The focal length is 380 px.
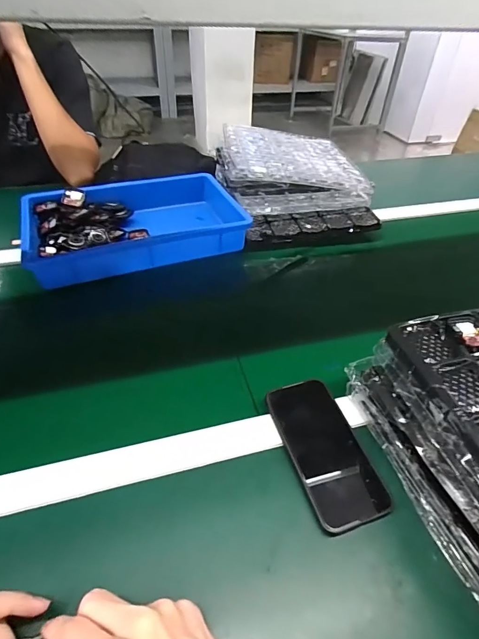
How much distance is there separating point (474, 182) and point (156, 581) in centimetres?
234.9

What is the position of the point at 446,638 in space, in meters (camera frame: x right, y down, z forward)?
(0.168, 0.259, 0.302)

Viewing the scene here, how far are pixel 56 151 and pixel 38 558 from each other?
754mm

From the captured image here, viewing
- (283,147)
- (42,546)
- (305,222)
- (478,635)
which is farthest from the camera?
(283,147)

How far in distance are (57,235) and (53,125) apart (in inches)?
11.49

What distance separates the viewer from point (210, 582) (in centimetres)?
32.9

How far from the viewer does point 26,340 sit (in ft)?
3.96

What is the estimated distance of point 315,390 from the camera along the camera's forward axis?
453 millimetres

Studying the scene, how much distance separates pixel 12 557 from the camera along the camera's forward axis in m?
0.35

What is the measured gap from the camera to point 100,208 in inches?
28.10

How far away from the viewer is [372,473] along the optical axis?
0.37m

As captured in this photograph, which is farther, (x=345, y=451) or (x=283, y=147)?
(x=283, y=147)

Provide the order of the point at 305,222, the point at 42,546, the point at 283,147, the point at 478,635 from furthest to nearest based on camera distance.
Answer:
the point at 283,147 > the point at 305,222 > the point at 42,546 > the point at 478,635

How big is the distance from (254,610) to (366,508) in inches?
5.28

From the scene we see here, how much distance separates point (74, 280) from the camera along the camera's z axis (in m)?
0.60

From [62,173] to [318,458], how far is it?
0.79 m

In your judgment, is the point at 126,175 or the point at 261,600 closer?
the point at 261,600

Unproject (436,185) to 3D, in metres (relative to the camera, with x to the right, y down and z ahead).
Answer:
(1.149, -0.783, 2.178)

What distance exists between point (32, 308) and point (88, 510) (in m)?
0.83

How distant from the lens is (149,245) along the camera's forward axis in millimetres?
616

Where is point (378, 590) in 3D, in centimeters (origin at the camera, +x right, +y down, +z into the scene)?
(12.1, 23.5, 32.4)

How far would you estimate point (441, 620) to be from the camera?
1.018ft

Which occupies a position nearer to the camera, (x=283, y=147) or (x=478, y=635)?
(x=478, y=635)
